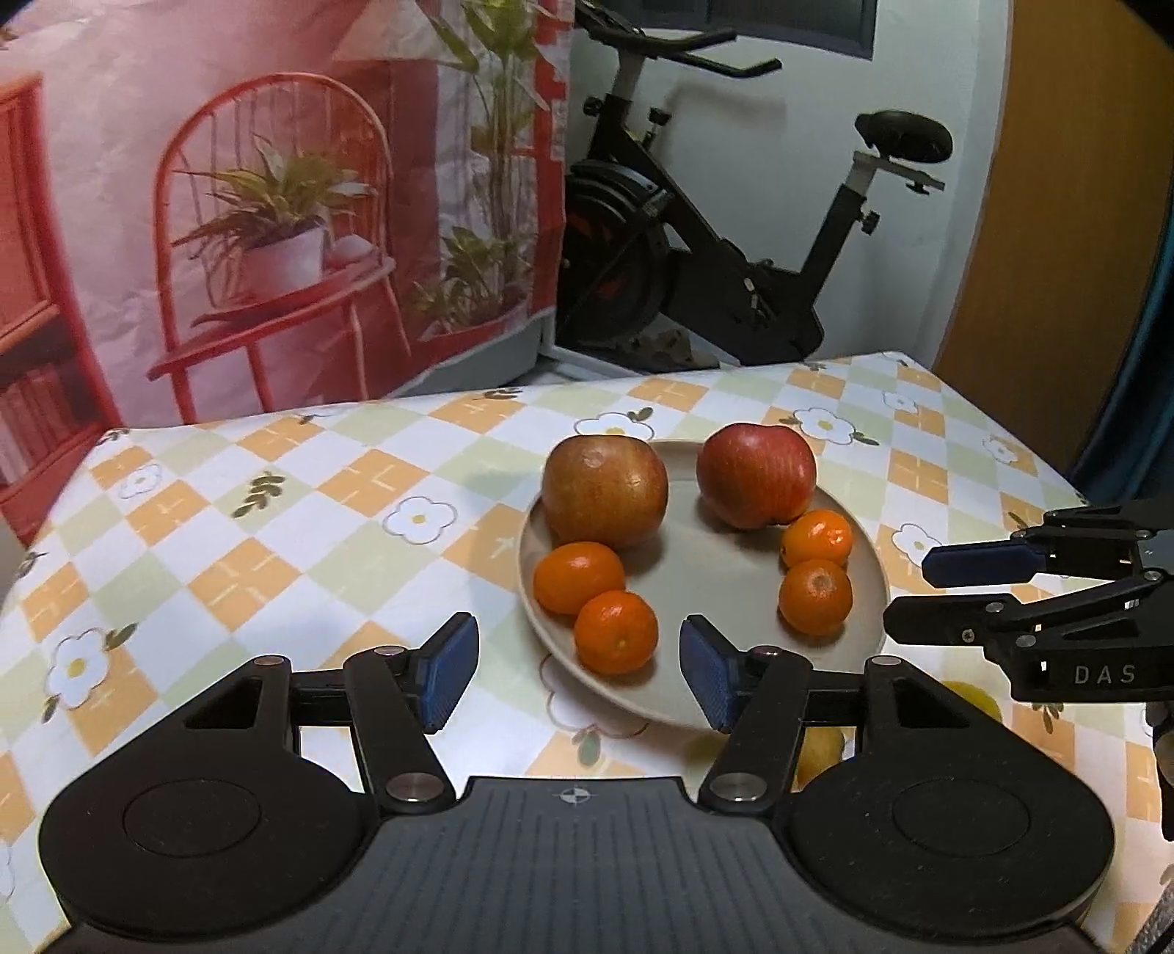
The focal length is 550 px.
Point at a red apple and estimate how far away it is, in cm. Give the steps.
Position in the image: (756, 472)
Opposite edges: (756, 424), (756, 528)
Size in pixels = 528 - 424 = 104 px
True size: about 5.7 cm
Distance from the camera = focal length * true size / size in pixels = 550 * 5.7 / 104 = 30.1 cm
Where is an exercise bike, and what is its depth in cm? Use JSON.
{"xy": [621, 276], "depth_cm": 127.5}
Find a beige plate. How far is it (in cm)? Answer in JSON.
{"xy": [715, 571], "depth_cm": 28.9}
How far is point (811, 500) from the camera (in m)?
0.312
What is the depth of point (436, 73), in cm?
70.3
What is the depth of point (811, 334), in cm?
115.5
